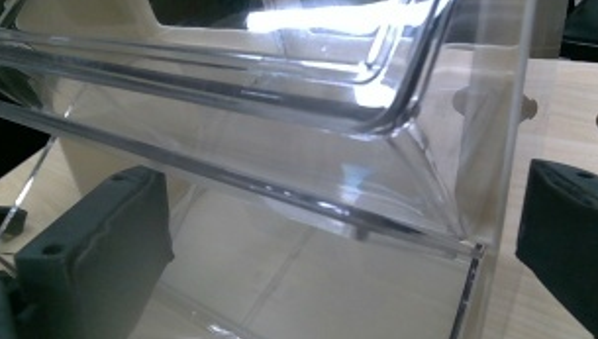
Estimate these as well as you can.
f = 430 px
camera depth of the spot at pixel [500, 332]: 9 in
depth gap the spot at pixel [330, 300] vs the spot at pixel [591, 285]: 8 in
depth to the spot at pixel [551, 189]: 3 in
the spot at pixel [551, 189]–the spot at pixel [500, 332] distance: 7 in
